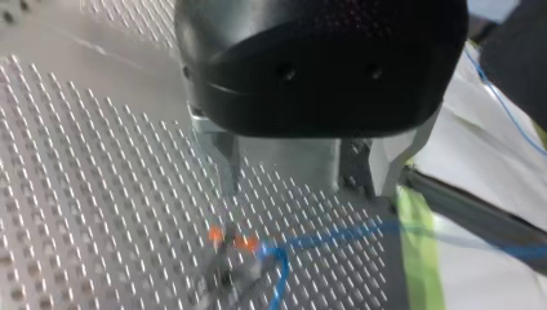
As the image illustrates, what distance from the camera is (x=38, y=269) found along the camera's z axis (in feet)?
0.977

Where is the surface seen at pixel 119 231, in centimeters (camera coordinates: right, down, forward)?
(-13.8, 5.6, 34.1)

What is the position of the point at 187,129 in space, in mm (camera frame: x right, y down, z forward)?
(-103, -43, 446)

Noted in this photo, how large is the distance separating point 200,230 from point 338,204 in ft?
0.585

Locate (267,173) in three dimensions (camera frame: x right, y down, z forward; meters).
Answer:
(-0.012, 0.007, 0.456)

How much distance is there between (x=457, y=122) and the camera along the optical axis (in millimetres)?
753

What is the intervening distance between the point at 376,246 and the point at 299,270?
0.112m

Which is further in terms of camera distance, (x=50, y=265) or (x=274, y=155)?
(x=274, y=155)

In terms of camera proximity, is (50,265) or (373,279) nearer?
(50,265)

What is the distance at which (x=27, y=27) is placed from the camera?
17.27 inches

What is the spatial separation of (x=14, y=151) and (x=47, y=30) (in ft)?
0.588

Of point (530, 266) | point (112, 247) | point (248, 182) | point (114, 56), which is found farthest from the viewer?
point (530, 266)

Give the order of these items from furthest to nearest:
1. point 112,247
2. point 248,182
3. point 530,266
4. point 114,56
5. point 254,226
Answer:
point 530,266 > point 114,56 > point 248,182 > point 254,226 > point 112,247

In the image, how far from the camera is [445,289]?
458 millimetres

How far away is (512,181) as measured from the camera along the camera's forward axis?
70.3 centimetres

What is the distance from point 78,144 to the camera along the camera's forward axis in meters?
0.377

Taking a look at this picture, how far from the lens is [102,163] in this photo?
375mm

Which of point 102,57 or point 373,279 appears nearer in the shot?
point 373,279

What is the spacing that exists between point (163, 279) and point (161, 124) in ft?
0.589

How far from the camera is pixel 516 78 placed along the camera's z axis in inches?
37.52

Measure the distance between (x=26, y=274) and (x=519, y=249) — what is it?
0.618 metres

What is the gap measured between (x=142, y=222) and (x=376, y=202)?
0.951 ft

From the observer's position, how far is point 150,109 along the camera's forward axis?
1.450ft
